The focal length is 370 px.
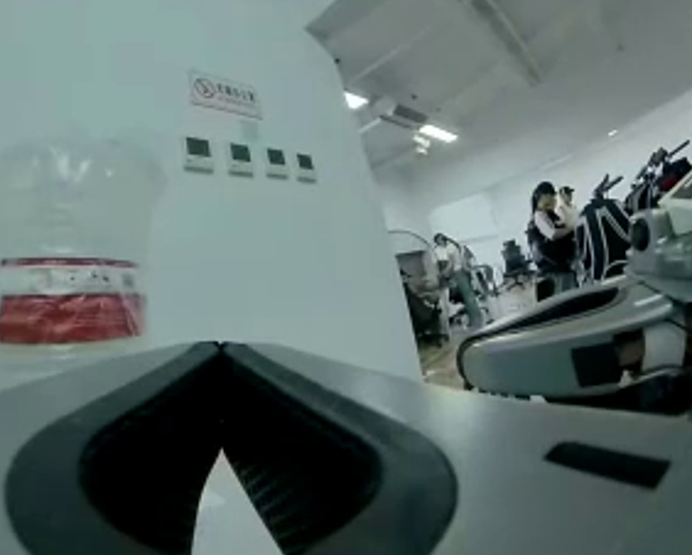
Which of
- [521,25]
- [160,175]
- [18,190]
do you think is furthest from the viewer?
[521,25]

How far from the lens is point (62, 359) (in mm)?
355

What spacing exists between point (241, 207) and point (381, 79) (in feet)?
14.573

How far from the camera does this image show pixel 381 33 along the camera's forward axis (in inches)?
146.29

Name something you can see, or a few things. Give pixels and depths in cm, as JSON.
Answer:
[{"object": "bottle", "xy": [67, 271], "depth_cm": 36.3}]

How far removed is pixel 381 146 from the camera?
5.665 m

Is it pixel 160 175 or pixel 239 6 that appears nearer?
pixel 160 175

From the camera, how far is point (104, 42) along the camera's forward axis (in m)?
0.654

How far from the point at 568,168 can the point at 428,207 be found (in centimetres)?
231.0

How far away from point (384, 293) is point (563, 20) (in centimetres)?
523.9

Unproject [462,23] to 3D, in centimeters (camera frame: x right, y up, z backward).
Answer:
(158.4, 286.0, -382.4)

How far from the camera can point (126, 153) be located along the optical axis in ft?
1.458

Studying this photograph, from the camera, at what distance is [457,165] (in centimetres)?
620.8

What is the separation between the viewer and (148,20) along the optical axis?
0.775m

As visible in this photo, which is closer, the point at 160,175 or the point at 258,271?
the point at 160,175

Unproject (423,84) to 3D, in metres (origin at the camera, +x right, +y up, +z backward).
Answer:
(1.236, 2.646, -4.934)

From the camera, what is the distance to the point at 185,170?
2.671 ft

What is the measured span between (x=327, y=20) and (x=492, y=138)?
5.098 meters
